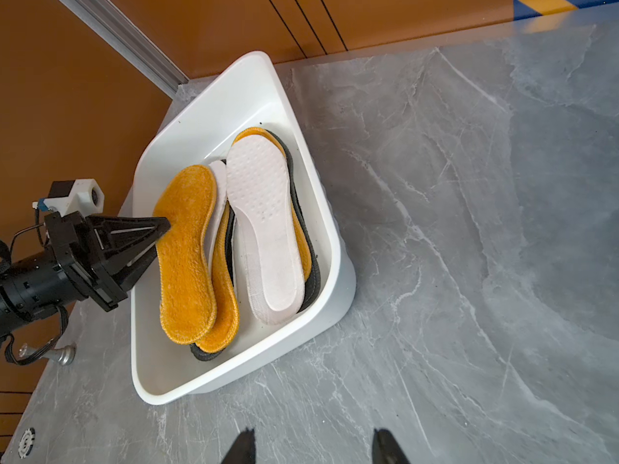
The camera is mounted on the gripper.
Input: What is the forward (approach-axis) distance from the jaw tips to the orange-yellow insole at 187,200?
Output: approximately 34 cm
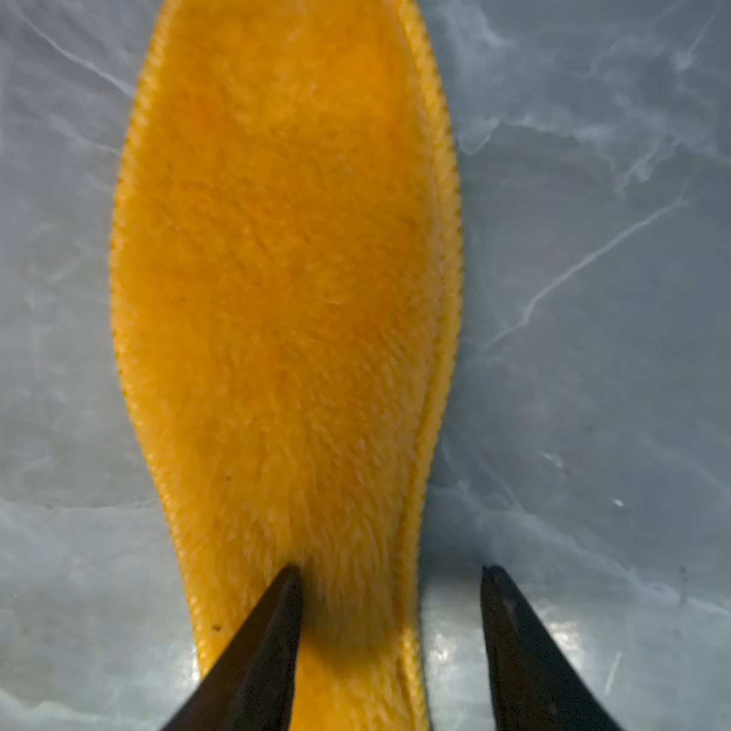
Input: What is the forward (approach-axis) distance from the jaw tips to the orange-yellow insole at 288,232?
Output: approximately 3 cm
